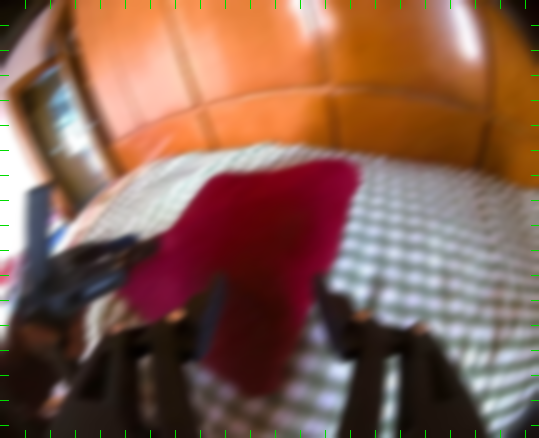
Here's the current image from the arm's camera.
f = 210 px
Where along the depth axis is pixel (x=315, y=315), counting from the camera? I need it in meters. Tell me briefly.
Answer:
0.184 m or so.
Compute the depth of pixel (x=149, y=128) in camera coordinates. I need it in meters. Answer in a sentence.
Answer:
Its depth is about 0.701 m.
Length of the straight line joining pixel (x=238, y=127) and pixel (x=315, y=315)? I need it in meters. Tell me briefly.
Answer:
Approximately 0.540 m.
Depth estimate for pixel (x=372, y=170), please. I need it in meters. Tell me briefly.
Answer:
0.329 m from the camera.
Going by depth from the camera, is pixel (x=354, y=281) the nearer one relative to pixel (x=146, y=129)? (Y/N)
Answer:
Y
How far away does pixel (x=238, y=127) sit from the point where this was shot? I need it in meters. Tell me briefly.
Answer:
Maybe 0.549 m.
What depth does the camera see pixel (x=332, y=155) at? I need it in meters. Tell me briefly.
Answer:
0.410 m from the camera.
